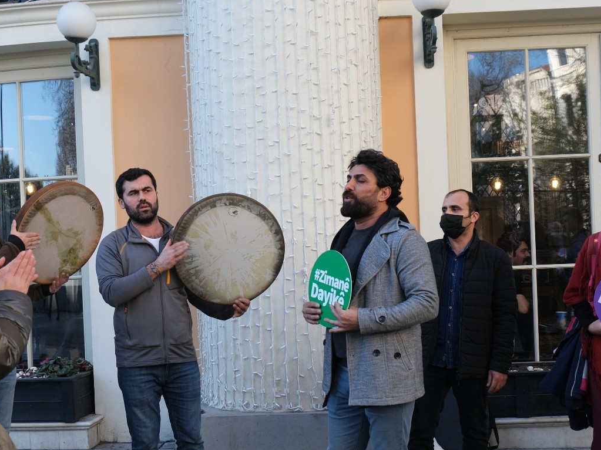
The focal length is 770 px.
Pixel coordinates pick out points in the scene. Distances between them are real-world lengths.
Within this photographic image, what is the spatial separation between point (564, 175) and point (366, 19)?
200 cm

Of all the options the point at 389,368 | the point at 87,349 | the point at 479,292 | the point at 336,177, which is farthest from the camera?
the point at 87,349

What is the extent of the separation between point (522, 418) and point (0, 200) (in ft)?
14.9

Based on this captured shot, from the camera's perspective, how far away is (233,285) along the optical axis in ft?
13.2

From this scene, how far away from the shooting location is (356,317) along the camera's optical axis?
10.6 feet

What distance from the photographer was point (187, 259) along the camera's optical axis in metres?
4.03

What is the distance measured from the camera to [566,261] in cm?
588

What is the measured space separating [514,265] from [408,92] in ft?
5.13

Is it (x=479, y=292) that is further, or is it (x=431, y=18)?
(x=431, y=18)

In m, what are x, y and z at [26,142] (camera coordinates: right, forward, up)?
(-2.26, 6.52, 0.67)

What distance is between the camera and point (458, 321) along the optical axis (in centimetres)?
413

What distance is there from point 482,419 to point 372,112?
2.16 meters

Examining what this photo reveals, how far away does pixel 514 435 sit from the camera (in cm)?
541

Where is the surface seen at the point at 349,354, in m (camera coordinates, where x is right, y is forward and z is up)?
(0.21, 3.33, -0.57)

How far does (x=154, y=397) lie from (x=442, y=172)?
2715 millimetres

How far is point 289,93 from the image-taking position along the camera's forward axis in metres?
4.97

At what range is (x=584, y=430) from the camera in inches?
213

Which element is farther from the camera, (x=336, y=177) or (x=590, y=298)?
(x=336, y=177)

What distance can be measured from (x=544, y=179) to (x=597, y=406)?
255 centimetres

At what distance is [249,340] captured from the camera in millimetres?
4982

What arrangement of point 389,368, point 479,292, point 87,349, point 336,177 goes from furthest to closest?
1. point 87,349
2. point 336,177
3. point 479,292
4. point 389,368

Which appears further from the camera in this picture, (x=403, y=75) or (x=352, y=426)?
(x=403, y=75)

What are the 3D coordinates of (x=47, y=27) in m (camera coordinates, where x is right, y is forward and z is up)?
(-1.94, 6.10, 1.51)
